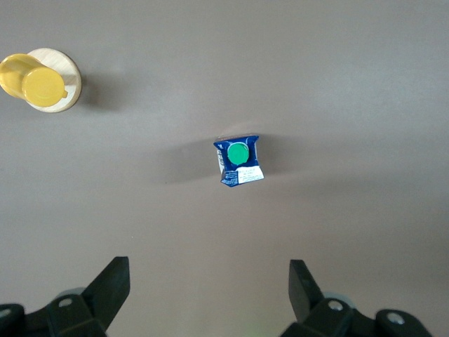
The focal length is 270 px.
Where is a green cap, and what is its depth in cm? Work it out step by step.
Position in the image: (237, 151)
Edge pixels: (238, 142), (238, 164)
Span in the image = 164 − 142 = 22 px
Physical span ≈ 3.2 cm
Depth = focal length × physical span ÷ span in the image = 270 × 3.2 ÷ 22 = 39.3 cm
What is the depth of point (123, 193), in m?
0.623
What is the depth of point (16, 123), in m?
0.595
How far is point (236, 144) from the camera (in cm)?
40.4
